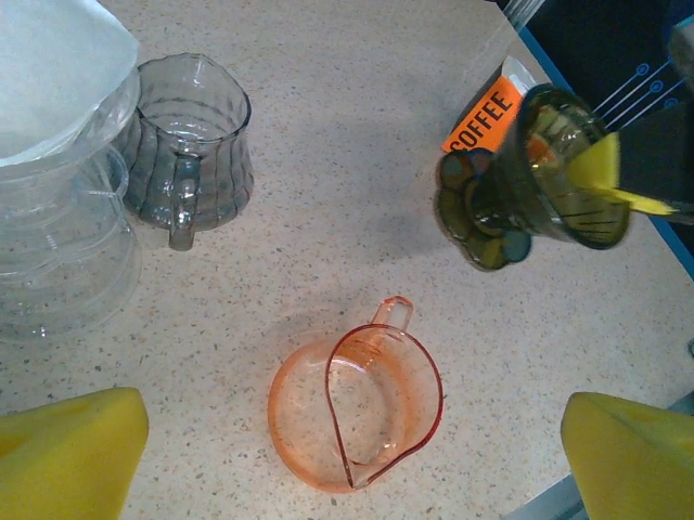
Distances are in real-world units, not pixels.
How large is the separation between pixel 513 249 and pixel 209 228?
0.739 feet

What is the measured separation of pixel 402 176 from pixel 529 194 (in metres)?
0.246

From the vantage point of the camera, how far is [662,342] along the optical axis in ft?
1.630

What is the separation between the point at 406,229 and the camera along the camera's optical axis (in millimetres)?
425

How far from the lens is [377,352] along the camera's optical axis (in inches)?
12.90

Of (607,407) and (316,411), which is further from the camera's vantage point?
(316,411)

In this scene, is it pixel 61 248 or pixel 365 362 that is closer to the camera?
pixel 61 248

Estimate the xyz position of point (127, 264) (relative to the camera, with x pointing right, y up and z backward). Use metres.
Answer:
(-0.157, -0.004, -0.301)

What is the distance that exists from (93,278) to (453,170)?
0.851 ft

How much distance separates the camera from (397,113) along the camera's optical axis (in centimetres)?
51.0

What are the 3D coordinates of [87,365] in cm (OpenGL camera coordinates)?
(-16.3, -6.7, -26.3)

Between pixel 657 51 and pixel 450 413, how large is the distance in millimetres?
663

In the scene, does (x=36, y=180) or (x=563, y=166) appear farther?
(x=563, y=166)

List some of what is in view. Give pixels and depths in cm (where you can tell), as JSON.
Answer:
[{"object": "orange coffee packet", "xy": [485, 113], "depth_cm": 45.2}, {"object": "clear glass vessel", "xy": [60, 255]}]

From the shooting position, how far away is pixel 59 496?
0.223ft

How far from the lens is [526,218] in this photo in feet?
0.776

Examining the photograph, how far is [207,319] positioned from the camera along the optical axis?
30.6cm

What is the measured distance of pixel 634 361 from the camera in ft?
1.517
